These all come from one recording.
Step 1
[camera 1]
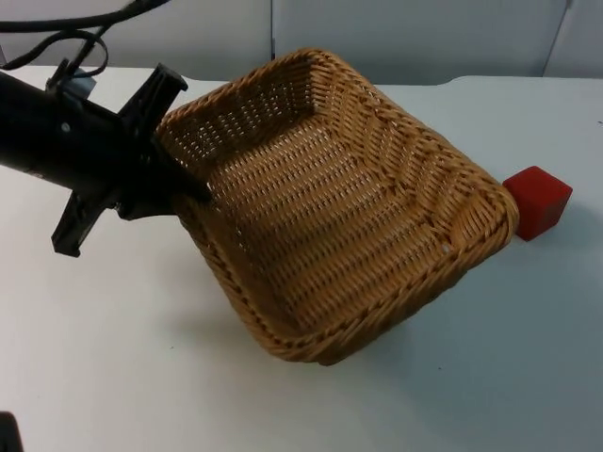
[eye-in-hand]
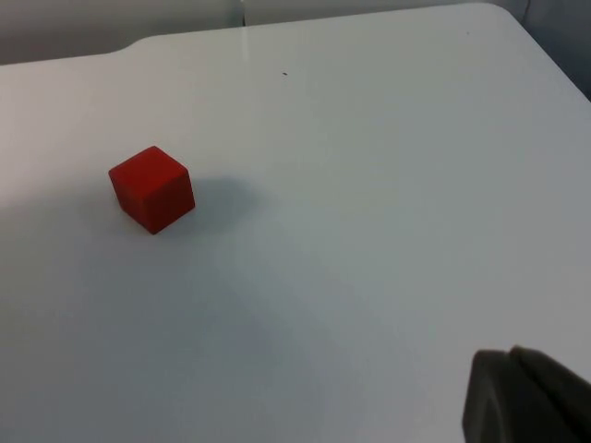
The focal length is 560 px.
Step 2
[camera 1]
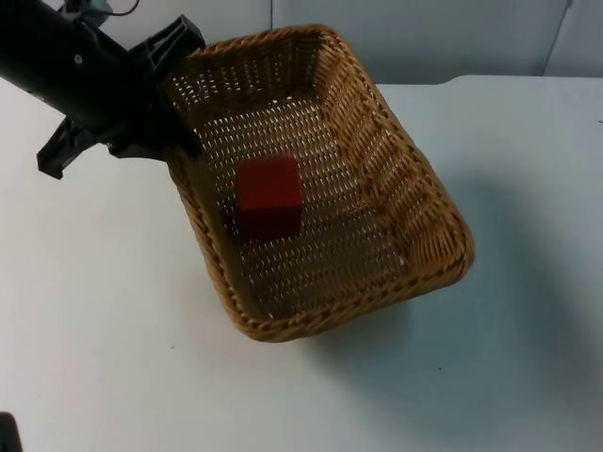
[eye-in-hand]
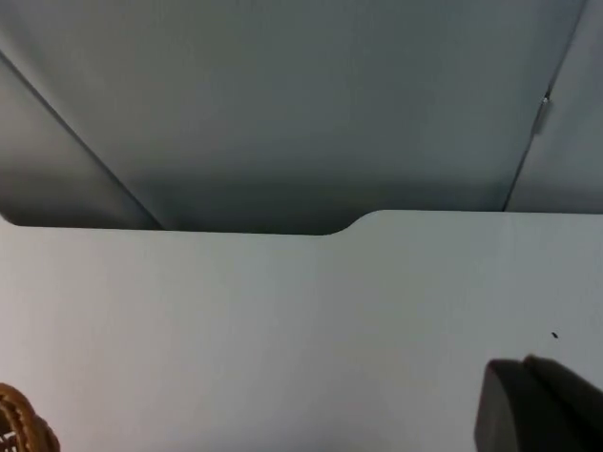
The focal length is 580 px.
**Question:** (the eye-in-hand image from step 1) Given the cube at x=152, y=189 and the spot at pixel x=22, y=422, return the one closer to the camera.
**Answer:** the spot at pixel x=22, y=422

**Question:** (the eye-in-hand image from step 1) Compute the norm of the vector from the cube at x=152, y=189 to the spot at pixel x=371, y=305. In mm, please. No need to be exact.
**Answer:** approx. 207 mm

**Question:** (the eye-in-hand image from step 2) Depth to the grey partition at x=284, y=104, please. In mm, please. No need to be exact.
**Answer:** approx. 479 mm

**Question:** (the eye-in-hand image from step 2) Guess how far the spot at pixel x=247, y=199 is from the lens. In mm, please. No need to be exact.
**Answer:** approx. 642 mm

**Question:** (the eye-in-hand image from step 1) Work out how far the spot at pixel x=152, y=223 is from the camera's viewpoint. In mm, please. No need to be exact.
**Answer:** approx. 498 mm

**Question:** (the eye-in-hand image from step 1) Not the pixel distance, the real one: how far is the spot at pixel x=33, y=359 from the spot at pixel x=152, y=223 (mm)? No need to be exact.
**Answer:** approx. 144 mm

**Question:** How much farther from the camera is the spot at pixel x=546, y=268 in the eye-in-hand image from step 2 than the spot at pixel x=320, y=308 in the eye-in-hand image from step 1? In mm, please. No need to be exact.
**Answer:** 70 mm

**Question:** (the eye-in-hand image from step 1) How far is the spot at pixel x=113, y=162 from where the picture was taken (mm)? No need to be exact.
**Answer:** approx. 573 mm

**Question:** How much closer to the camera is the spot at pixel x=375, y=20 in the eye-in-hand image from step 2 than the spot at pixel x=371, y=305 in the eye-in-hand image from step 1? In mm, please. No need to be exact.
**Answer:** 70 mm

